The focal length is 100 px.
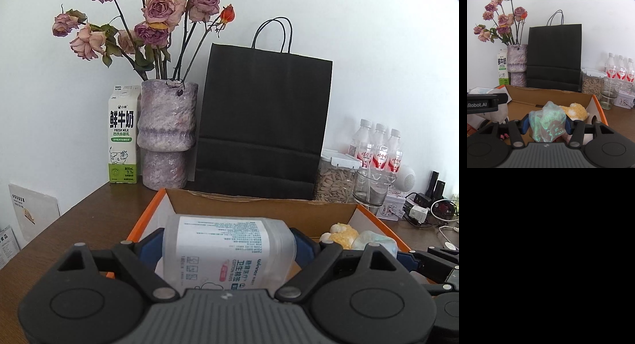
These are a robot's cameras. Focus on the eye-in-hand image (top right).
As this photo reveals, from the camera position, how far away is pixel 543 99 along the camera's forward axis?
1.081 feet

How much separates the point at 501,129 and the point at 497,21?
811 mm

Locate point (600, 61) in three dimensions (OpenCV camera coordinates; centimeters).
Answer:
(26.2, -12.5, 45.2)

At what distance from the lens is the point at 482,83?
30.57 inches

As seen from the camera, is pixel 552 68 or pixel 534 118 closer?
pixel 534 118

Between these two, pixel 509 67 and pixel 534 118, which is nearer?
pixel 534 118

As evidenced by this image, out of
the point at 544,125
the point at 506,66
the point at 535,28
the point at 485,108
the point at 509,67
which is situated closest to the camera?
the point at 485,108

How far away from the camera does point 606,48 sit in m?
0.421

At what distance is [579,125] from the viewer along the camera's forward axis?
3.22 inches

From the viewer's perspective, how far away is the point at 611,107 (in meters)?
0.325

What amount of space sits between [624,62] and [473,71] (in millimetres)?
1267

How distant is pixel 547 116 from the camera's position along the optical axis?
109 mm

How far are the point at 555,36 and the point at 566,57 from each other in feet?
0.366

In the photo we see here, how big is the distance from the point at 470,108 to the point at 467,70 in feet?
4.026

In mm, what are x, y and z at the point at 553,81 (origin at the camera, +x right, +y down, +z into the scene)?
(13, -12, 439)

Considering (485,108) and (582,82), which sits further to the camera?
(582,82)

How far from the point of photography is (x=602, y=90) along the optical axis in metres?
0.358

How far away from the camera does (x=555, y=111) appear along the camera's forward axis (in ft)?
0.384

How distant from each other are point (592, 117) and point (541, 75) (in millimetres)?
299

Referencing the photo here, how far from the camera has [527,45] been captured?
47.0cm

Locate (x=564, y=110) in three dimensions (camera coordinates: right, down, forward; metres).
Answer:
(0.032, 0.061, 0.213)

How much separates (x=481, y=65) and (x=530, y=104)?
0.730m

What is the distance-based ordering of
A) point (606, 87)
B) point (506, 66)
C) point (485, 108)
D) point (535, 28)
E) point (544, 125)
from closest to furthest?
point (485, 108) < point (544, 125) < point (606, 87) < point (535, 28) < point (506, 66)
